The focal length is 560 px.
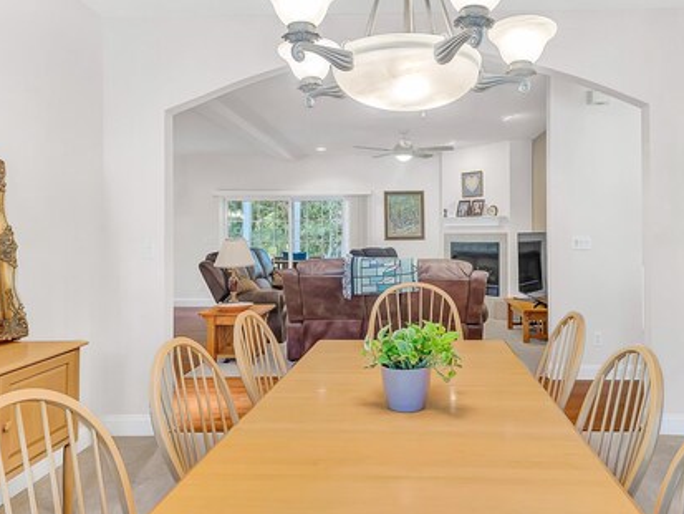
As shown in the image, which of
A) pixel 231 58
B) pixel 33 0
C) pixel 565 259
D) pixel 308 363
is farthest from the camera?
pixel 565 259

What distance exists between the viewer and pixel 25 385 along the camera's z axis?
233 cm

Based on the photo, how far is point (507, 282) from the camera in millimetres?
7940

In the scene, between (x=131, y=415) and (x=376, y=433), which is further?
(x=131, y=415)

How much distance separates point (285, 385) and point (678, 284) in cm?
257

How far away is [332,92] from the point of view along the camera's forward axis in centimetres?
194

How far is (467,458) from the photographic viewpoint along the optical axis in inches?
50.0

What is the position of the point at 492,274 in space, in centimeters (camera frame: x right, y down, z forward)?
(224, 26, 811)

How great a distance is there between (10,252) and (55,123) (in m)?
0.86

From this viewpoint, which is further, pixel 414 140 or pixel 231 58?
pixel 414 140

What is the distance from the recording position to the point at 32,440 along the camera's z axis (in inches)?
95.2

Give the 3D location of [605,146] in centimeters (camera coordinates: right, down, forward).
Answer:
(216, -90, 436)

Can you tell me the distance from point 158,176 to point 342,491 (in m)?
2.88

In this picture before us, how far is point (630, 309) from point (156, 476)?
11.7 ft

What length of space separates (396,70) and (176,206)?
8839 mm

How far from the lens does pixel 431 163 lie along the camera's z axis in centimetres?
922

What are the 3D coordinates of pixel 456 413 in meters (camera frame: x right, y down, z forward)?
(0.33, 0.44, 1.58)

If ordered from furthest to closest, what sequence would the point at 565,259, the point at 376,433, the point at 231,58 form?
1. the point at 565,259
2. the point at 231,58
3. the point at 376,433

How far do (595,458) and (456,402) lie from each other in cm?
51

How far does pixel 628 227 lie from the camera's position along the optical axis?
4.33 metres

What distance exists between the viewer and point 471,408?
162 cm

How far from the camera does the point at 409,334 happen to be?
1.63 m

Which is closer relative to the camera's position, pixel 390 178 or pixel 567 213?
pixel 567 213
